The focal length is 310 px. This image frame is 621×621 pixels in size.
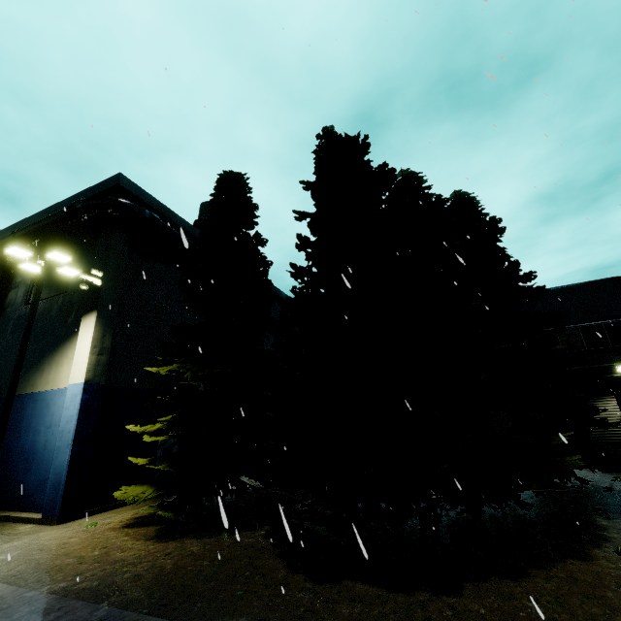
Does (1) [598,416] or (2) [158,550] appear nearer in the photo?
(2) [158,550]

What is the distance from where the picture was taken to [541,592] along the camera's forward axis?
543 centimetres

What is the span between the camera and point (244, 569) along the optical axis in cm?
702

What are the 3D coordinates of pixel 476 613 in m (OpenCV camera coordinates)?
(2.65, 4.84, 4.95)

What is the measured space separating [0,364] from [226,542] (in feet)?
57.5

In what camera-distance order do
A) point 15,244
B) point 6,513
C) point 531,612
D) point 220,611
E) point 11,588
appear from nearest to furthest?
point 531,612, point 220,611, point 11,588, point 15,244, point 6,513

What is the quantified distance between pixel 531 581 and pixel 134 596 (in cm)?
762

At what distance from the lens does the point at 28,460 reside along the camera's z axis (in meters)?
13.9

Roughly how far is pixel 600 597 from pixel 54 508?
1619cm

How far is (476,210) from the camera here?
15344 millimetres

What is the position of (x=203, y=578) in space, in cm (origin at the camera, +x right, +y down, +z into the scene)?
(-231, 577, 668)

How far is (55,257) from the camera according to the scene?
1234 centimetres

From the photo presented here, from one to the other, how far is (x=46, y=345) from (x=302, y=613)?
1761cm

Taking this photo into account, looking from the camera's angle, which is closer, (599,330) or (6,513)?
(6,513)

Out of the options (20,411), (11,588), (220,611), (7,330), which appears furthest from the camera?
(7,330)

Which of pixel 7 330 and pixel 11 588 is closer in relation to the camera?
pixel 11 588

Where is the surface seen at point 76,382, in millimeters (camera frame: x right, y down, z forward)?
(-10153, 3132, 13453)

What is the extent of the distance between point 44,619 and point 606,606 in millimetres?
9230

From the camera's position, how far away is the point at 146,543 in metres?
9.00

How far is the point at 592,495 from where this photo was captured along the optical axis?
439 inches

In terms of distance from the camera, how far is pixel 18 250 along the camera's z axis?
11758 mm

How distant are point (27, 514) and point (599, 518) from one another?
2017 centimetres

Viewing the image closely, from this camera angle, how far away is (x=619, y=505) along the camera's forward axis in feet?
32.4
